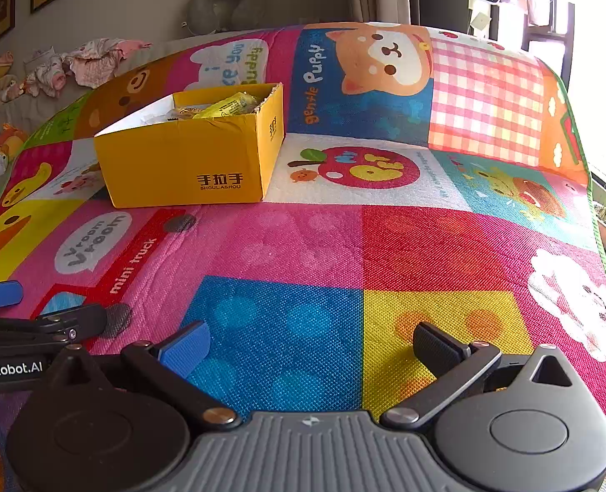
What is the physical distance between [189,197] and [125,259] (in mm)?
82

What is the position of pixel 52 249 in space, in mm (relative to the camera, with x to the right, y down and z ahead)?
(-229, 3, 215)

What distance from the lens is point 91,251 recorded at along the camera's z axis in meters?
0.214

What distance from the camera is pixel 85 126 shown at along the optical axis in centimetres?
42.4

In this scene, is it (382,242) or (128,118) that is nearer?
(382,242)

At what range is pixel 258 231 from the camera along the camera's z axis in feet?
0.758

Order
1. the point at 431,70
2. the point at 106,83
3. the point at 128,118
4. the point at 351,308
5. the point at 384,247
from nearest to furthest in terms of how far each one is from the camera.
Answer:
the point at 351,308, the point at 384,247, the point at 128,118, the point at 431,70, the point at 106,83

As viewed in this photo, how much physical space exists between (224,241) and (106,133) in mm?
149

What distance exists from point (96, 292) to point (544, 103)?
2.038 ft

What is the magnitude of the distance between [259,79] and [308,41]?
0.308ft

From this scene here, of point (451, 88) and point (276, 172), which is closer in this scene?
point (276, 172)

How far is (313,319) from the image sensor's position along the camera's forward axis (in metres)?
0.164

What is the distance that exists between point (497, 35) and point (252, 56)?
3285 millimetres

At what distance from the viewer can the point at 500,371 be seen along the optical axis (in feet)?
0.235

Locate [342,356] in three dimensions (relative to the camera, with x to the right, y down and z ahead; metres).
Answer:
(0.019, 0.054, 0.144)

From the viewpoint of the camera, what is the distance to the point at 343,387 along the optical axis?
131 mm

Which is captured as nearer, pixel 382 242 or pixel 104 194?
pixel 382 242

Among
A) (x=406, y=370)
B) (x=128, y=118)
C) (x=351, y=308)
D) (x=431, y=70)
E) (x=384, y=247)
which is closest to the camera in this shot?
(x=406, y=370)

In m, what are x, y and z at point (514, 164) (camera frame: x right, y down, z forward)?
(0.322, -0.126, 0.381)

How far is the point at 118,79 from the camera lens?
17.03 inches

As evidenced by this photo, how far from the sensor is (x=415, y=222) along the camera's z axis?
0.761 feet

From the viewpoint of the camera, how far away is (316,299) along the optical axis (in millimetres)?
176

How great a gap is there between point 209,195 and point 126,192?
3.36 inches
